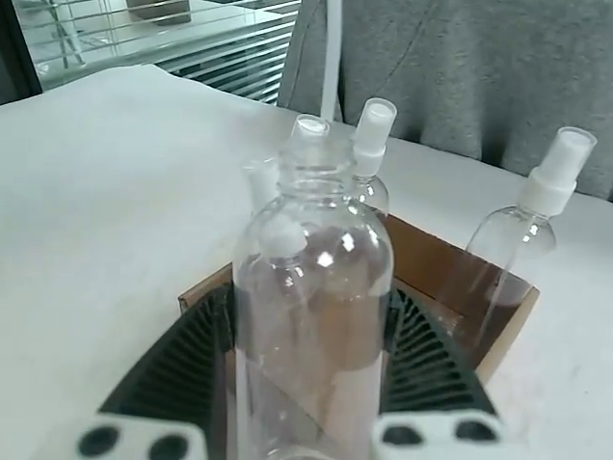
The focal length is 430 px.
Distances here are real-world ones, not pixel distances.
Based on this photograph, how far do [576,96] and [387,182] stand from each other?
0.193 m

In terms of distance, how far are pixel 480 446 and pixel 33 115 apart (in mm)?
649

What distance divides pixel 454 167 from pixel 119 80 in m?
0.512

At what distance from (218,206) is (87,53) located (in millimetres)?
482

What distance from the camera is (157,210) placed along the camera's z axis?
41.8 cm

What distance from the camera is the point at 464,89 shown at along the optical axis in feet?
1.535

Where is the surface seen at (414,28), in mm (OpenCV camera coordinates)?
(116, -215, 464)

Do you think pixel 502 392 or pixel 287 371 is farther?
pixel 502 392

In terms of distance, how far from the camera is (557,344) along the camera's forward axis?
309 mm

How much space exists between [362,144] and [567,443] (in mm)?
212

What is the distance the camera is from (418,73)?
490mm

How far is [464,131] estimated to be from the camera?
1.627 ft

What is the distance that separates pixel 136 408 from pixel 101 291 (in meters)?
0.278

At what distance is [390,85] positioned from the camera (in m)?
0.507

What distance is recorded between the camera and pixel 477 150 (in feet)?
1.657

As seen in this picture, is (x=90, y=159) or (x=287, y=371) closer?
(x=287, y=371)

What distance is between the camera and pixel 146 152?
0.504m

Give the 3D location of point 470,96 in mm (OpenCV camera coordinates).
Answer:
(177, -144, 468)

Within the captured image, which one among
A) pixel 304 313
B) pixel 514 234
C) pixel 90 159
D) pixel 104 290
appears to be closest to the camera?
pixel 304 313

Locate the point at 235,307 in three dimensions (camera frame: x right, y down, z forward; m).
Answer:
(-0.021, 0.023, 0.130)

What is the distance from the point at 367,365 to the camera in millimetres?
130

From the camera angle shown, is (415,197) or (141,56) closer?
(415,197)

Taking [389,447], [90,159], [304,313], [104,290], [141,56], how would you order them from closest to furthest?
[389,447] < [304,313] < [104,290] < [90,159] < [141,56]
